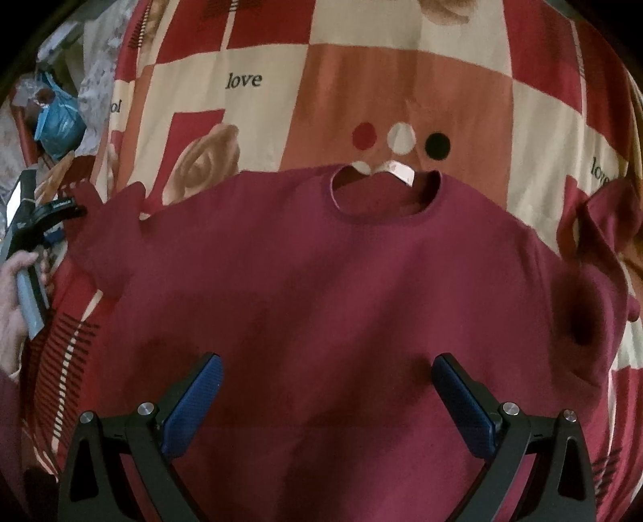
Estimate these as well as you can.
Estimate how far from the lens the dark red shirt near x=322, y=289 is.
The dark red shirt near x=322, y=289 has a depth from the camera of 0.145 metres.
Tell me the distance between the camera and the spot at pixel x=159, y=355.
The depth of the spot at pixel x=159, y=355 is 0.126 metres.
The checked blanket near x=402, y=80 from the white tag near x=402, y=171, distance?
The straight-line distance between the checked blanket near x=402, y=80 and the white tag near x=402, y=171 is 0.114 metres.
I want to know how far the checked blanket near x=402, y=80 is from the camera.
The distance from the camera to the checked blanket near x=402, y=80 is 0.190 metres.
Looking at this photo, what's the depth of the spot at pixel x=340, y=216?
Relative to the camera, the spot at pixel x=340, y=216 sits at a depth of 0.185 metres.
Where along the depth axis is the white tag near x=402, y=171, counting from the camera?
Looking through the camera, the white tag near x=402, y=171 is about 0.208 metres away.
